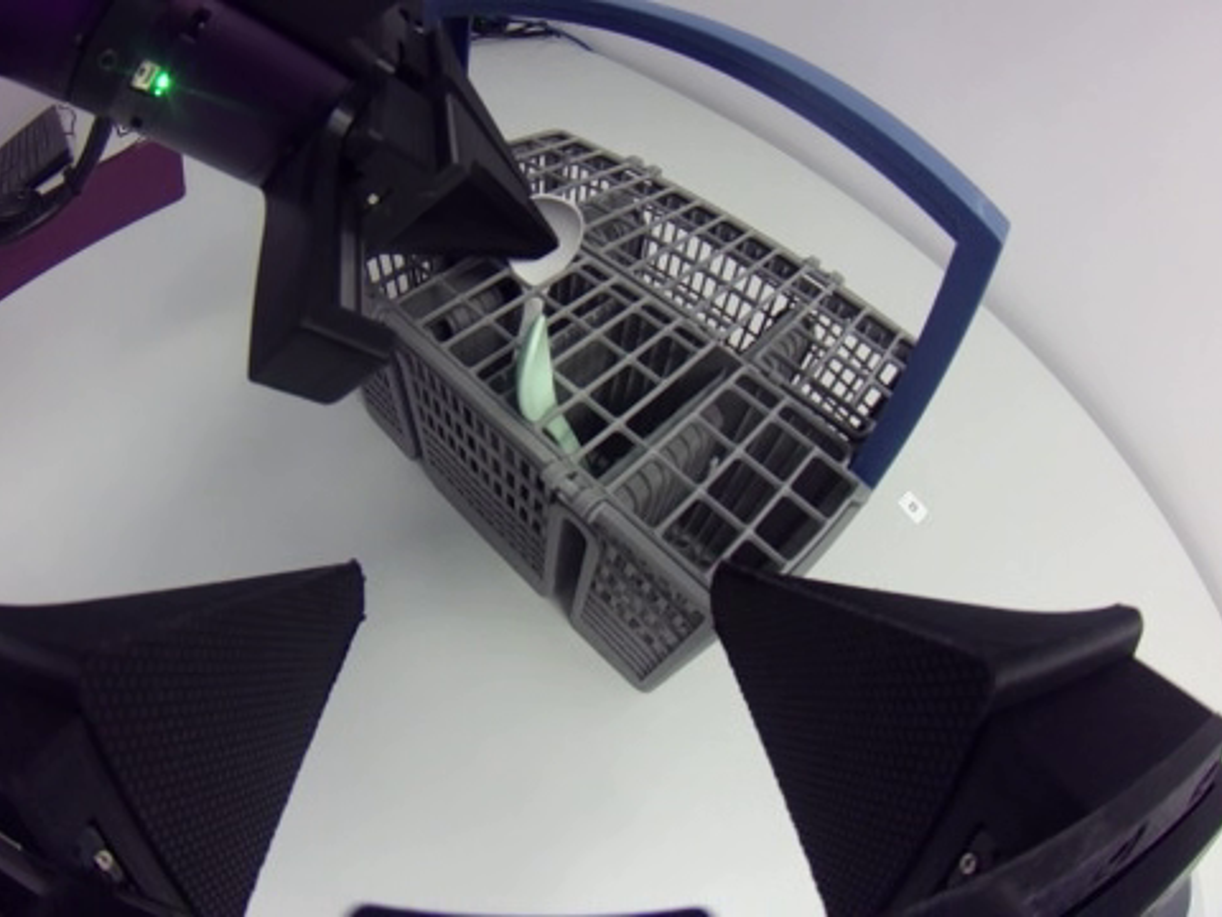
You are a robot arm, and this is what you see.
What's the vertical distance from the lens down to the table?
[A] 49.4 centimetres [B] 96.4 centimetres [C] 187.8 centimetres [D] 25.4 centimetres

D

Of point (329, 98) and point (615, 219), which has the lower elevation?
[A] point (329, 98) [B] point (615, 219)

B

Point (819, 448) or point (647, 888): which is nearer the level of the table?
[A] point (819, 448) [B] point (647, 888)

B

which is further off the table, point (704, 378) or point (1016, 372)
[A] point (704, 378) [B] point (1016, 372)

A

